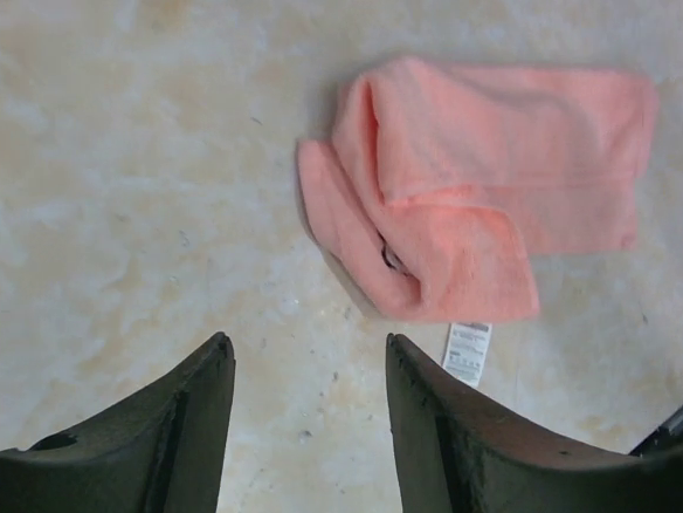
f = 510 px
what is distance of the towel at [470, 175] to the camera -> 349 mm
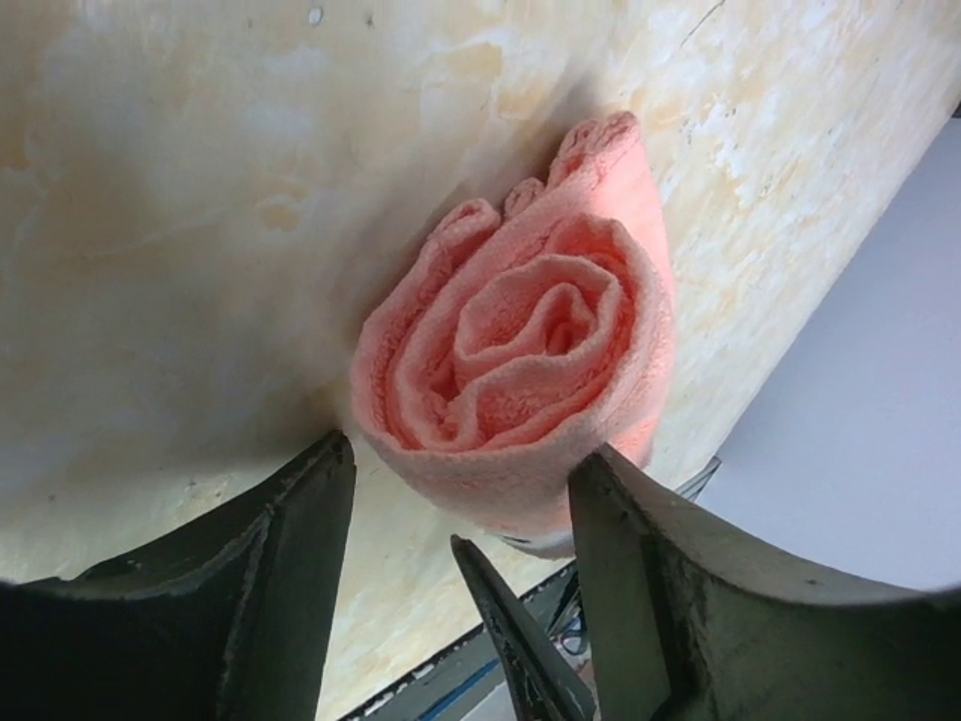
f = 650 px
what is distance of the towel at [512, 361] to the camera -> 126 mm
